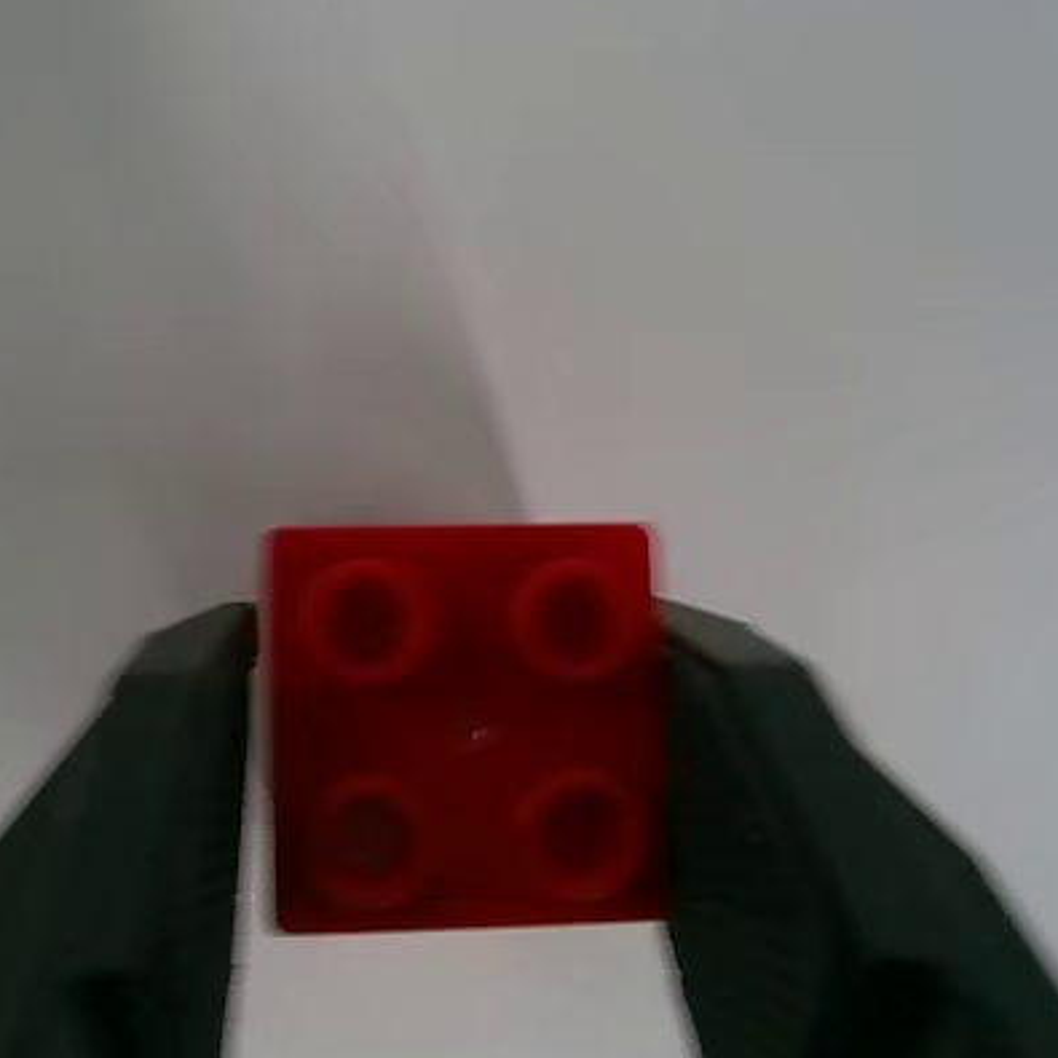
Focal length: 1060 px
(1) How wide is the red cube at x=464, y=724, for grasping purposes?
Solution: 3.0 cm.
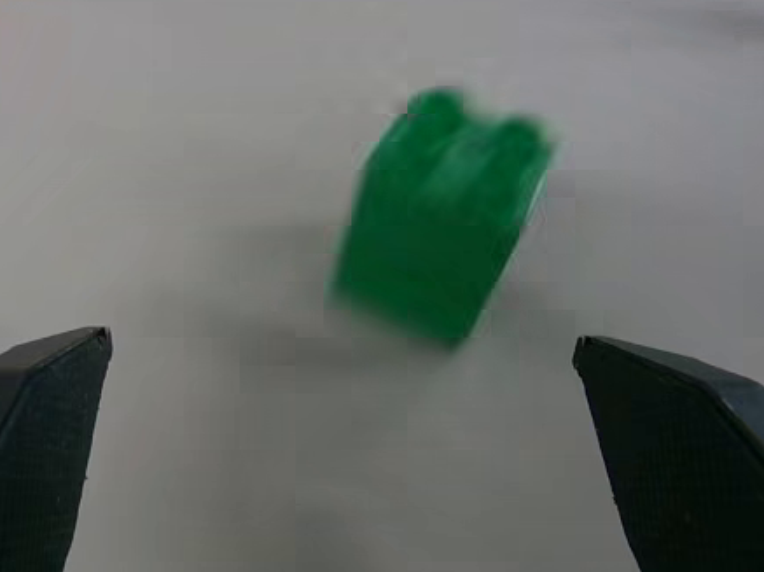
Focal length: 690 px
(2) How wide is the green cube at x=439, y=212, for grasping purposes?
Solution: 3.2 cm.
